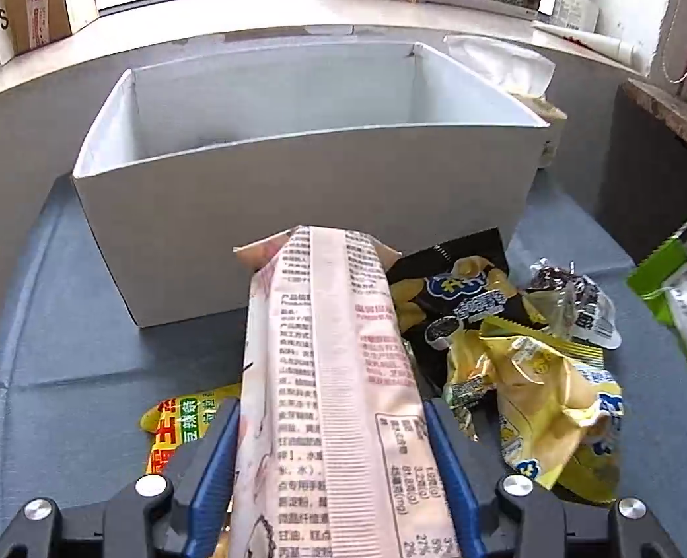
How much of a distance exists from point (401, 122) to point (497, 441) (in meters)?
0.342

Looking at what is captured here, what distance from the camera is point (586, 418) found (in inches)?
6.01

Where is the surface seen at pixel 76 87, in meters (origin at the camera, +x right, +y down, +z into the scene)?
(-0.290, -0.216, 0.339)

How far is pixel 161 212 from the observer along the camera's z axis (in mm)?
195

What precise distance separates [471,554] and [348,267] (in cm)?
9.5

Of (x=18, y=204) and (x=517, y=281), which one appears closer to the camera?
(x=517, y=281)

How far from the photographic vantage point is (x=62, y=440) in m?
0.188

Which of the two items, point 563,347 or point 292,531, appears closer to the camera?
point 292,531

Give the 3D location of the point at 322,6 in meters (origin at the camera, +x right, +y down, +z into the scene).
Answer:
(-0.029, -0.407, 0.504)

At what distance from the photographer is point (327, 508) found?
0.071 m

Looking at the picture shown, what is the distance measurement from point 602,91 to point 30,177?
2.774ft

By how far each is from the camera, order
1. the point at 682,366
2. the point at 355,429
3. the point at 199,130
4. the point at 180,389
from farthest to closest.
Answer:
the point at 199,130 → the point at 682,366 → the point at 180,389 → the point at 355,429

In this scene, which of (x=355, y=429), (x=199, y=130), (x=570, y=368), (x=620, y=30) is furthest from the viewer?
(x=620, y=30)

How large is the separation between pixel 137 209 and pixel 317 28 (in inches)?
12.58

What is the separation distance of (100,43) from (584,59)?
2.242 ft

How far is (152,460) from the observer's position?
0.544 feet

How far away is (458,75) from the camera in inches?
12.63

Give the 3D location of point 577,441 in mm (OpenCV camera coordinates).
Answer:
(104, 70, 147)

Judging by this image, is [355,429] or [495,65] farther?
[495,65]

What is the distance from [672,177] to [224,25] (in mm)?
979

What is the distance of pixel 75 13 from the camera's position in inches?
19.98

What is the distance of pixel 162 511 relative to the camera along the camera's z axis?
0.223 feet

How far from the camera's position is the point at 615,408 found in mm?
166
